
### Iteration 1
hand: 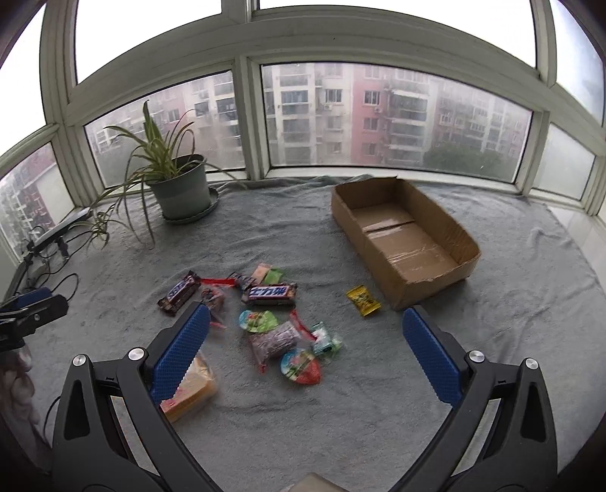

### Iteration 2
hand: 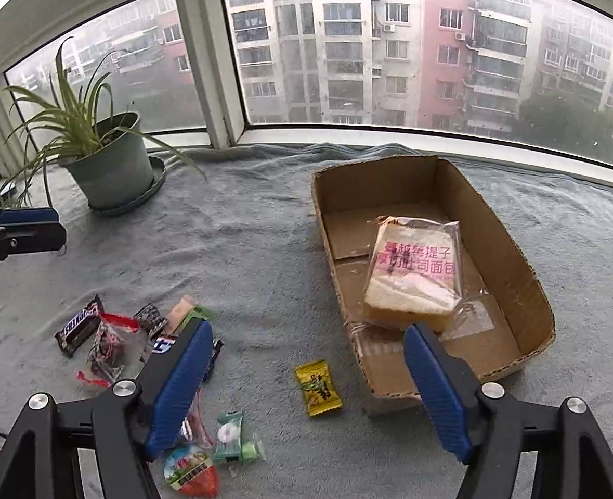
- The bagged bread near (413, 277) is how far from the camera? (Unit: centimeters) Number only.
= 27.0
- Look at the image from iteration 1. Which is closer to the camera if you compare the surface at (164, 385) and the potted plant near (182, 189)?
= surface at (164, 385)
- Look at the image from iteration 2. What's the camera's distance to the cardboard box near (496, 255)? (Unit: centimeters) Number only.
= 28.3
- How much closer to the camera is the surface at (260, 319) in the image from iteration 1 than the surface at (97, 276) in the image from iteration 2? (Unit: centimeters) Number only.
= 7.8
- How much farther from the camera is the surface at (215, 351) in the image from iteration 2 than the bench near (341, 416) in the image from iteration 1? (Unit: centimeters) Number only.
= 8.1
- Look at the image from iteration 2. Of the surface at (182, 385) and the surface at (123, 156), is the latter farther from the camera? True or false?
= True
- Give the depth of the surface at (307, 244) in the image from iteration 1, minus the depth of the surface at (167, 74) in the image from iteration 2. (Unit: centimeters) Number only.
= -6.6
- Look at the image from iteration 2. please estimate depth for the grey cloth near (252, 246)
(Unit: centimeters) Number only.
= 37.1
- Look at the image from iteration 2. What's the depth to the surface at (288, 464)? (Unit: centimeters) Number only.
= 21.0
